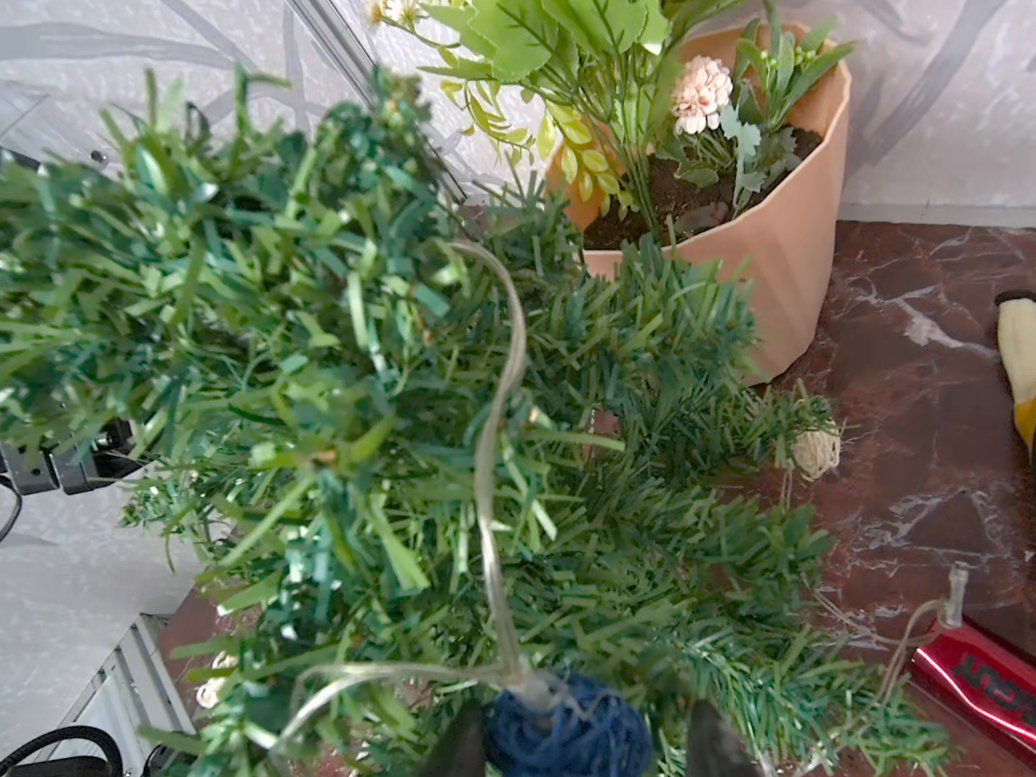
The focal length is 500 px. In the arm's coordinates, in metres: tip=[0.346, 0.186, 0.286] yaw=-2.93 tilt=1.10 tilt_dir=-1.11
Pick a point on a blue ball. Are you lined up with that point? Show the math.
Blue ball: pixel (570, 757)
Going straight down, the gripper lands at: (584, 720)
Error right in the picture: about 0.000 m
Error up in the picture: about -0.005 m
Picture right, in the arm's axes = (cos(yaw), sin(yaw)) = (cos(-2.93), sin(-2.93)) = (-0.978, -0.210)
Picture up, in the arm's axes = (-sin(yaw), cos(yaw)) = (0.210, -0.978)
Move = error right * picture right + error up * picture up = 0.000 * (-0.978, -0.210) + (-0.005) * (0.210, -0.978) = (-0.001, 0.005) m
Target = tip + move = (0.346, 0.186) + (-0.001, 0.005) = (0.345, 0.191) m
Distance to move = sqrt((-0.001)^2 + 0.005^2) = 0.005 m
Lined up (within 0.02 m)? 0.005 < 0.02, so yes
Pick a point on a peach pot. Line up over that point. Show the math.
Peach pot: pixel (779, 235)
Going straight down, the gripper lands at: (584, 720)
Error right in the picture: about 0.066 m
Error up in the picture: about 0.235 m
Picture right, in the arm's axes = (cos(yaw), sin(yaw)) = (cos(-2.93), sin(-2.93)) = (-0.978, -0.210)
Picture up, in the arm's axes = (-sin(yaw), cos(yaw)) = (0.210, -0.978)
Move = error right * picture right + error up * picture up = 0.066 * (-0.978, -0.210) + 0.235 * (0.210, -0.978) = (-0.015, -0.244) m
Target = tip + move = (0.346, 0.186) + (-0.015, -0.244) = (0.331, -0.058) m
Distance to move = sqrt((-0.015)^2 + (-0.244)^2) = 0.244 m
Lined up before moving (within 0.02 m)? 0.244 >= 0.02, so no
